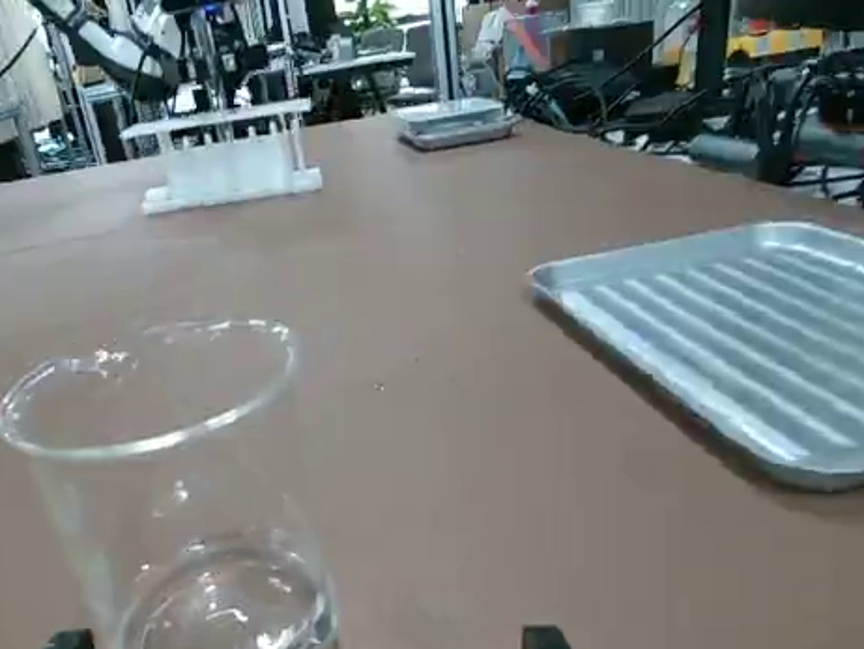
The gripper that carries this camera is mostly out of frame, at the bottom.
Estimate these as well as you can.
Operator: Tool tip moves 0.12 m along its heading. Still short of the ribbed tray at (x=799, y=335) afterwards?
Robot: Yes
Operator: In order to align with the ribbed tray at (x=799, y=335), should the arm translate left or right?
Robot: Aligning the TCP with the ribbed tray at (x=799, y=335) requires a shift to the right.
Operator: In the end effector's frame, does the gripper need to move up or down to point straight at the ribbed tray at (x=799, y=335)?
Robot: In the gripper frame, the vertical direction toward the ribbed tray at (x=799, y=335) is up.
